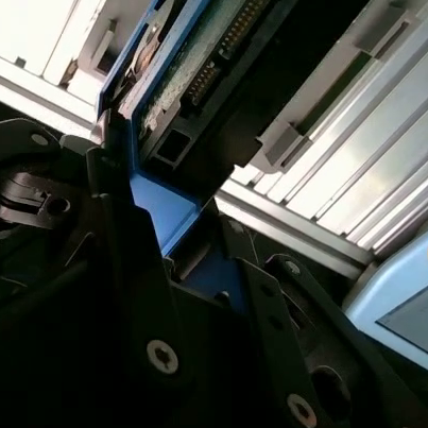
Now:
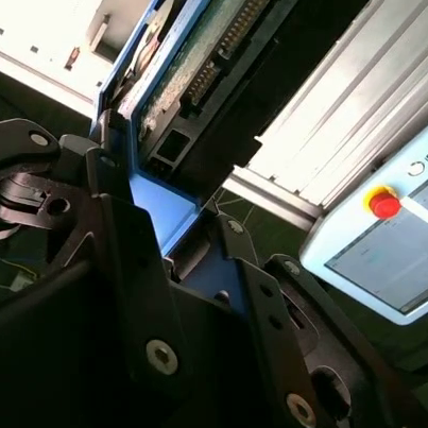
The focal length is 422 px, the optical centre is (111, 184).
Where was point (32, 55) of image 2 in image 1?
[22, 73]
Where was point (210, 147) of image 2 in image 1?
moved
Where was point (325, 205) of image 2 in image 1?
[377, 249]
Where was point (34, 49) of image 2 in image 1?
[20, 61]
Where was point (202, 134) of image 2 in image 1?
moved
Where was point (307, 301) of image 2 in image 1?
on the gripper
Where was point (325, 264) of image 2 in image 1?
[376, 321]
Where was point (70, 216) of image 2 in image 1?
moved
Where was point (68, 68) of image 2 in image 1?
[64, 86]
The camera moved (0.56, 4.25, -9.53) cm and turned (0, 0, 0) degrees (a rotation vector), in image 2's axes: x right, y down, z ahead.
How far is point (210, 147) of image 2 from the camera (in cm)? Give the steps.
Same point in image 1: it moved, so can't triangulate
Estimated depth ≈ 12.8 cm
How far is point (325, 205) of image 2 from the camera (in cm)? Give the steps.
Same point in image 1: (377, 249)
Lens distortion: small
With the camera's turn undone = (377, 249) rotated by (0, 0, 0) degrees = (377, 249)
Shift in x = 377 - 325 = 52 px
Pixels from centre = 377 - 111 = 266 px
Depth = (focal length · move right - pixels from centre · move ahead) / shift = (422 · 0.56 - 266 · (-9.53)) / 52 = (236.32 - (-2534.98)) / 52 = 2771.3 / 52 = 53.3 cm
